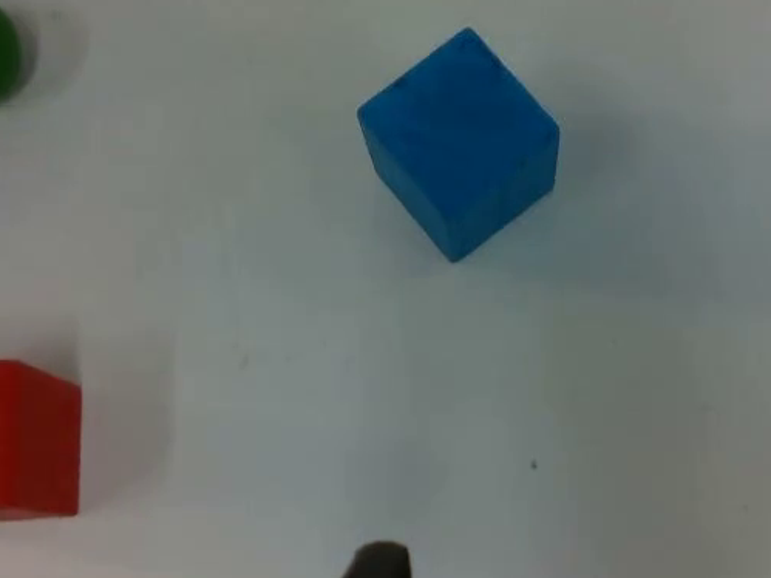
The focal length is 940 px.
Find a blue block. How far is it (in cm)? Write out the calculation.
Position in the image: (459, 138)
Edges: (408, 73), (517, 213)
Size in pixels = √((517 − 408)² + (213 − 73)²) = 177 px
Actual size ≈ 6.4 cm
Distance = focal length × actual size ÷ size in pixels = 940 × 6.4 ÷ 177 = 34.0 cm
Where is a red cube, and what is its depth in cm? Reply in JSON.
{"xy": [19, 413], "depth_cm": 30.0}
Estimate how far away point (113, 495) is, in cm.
34.0
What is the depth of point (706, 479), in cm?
33.1
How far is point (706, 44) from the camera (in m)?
0.373
